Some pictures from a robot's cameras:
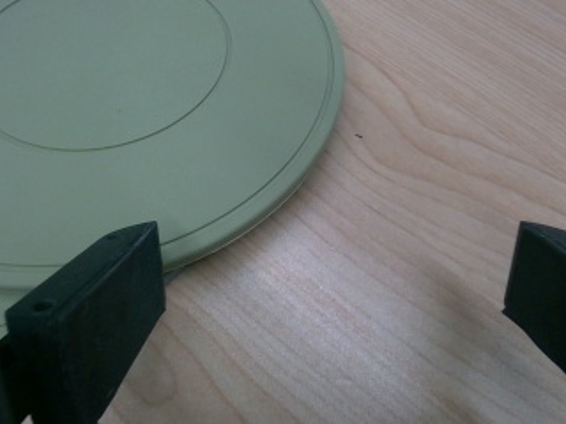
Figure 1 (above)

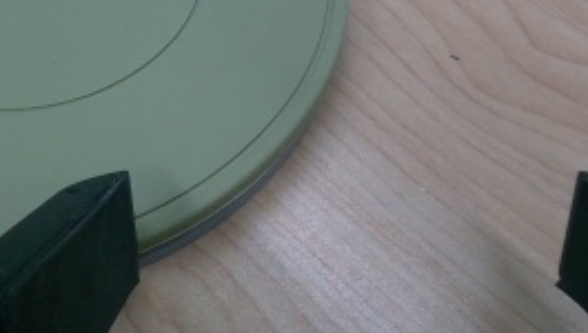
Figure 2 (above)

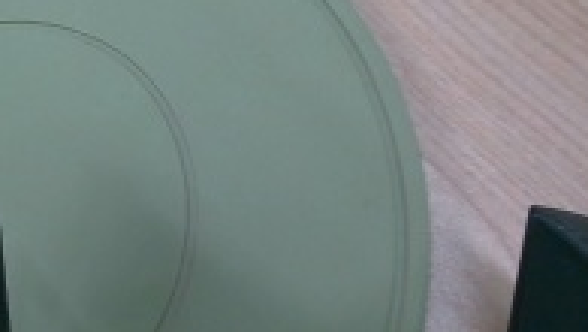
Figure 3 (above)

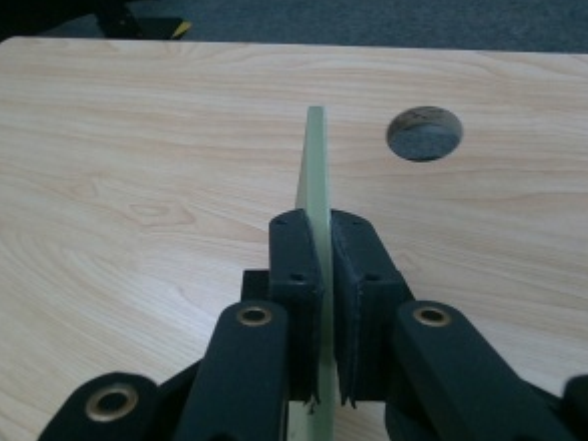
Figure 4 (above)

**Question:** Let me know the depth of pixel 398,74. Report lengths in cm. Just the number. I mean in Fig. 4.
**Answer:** 33.3

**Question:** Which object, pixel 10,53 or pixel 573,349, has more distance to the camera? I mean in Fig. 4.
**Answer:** pixel 10,53

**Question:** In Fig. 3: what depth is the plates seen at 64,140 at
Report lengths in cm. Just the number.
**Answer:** 12.4

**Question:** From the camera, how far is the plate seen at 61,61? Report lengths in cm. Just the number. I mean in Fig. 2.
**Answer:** 11.5

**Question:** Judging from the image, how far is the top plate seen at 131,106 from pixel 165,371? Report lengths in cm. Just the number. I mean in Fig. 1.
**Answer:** 7.2

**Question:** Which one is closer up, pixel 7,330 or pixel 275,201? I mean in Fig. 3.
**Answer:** pixel 7,330

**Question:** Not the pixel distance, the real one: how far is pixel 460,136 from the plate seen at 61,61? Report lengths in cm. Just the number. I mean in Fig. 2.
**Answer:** 10.1

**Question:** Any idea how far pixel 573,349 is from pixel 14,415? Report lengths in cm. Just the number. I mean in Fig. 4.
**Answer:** 31.4

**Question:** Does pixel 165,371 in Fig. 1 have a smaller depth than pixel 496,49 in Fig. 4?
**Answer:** Yep

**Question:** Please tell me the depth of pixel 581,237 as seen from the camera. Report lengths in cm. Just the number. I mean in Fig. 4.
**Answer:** 23.7

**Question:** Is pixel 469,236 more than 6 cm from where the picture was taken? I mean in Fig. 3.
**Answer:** Yep

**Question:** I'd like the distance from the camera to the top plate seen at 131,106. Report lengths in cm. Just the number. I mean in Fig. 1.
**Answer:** 10.9

